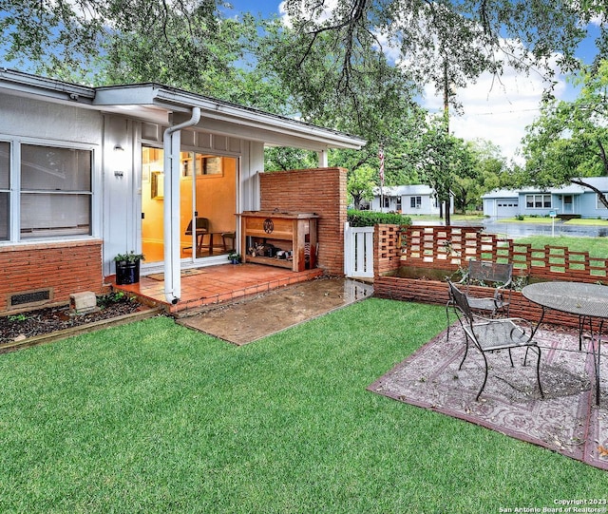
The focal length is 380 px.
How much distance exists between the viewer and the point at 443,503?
202cm

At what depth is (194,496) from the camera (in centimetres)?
207

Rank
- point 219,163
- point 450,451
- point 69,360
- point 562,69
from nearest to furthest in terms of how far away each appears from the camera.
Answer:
1. point 450,451
2. point 69,360
3. point 562,69
4. point 219,163

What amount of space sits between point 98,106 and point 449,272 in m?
6.16

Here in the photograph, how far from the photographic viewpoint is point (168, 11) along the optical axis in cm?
754

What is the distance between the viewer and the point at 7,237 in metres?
5.41

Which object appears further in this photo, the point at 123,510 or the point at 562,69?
the point at 562,69

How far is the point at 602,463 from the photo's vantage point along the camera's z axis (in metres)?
2.30

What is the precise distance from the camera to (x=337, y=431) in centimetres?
265

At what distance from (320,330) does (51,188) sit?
472 cm

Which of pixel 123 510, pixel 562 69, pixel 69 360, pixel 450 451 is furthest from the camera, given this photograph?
pixel 562 69

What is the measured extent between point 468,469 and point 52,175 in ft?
21.7

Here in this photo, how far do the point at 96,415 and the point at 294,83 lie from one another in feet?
25.9

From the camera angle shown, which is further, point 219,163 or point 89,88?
point 219,163

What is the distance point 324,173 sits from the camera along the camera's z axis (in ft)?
27.3

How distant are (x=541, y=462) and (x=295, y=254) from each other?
5979 mm

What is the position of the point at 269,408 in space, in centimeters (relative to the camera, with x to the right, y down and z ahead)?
(-27, 118, 296)

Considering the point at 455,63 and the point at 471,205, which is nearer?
the point at 455,63

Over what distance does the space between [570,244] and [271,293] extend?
40.9 ft

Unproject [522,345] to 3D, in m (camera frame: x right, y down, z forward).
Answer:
(1.84, 0.75, 3.19)

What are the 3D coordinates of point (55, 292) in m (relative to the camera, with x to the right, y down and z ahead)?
(-3.82, 0.54, 5.82)

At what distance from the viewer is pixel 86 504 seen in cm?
200

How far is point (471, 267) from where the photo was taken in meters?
5.28
